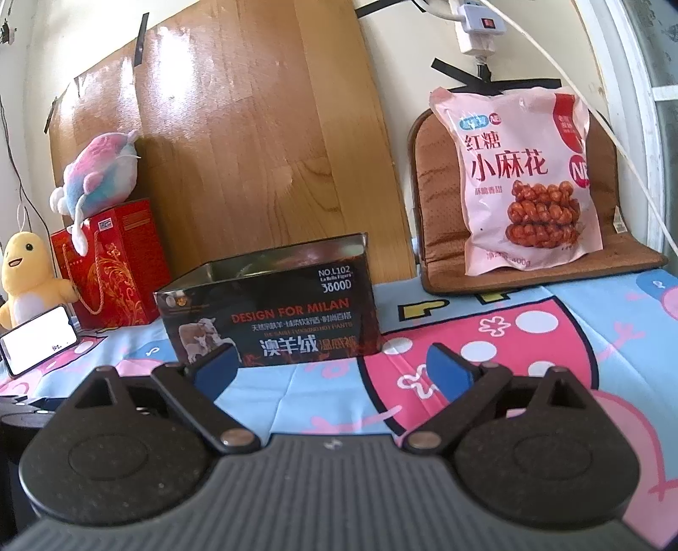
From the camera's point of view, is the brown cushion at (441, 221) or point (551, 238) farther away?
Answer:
the brown cushion at (441, 221)
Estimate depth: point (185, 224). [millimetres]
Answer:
The camera is 495 millimetres from point (185, 224).
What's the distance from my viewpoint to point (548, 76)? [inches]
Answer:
I'd say 12.9 inches.
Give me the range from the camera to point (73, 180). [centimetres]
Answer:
The camera is 34.8 centimetres from point (73, 180).
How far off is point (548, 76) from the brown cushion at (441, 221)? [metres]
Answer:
It comes to 0.305 metres.
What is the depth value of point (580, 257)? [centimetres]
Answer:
30.8 centimetres or so.
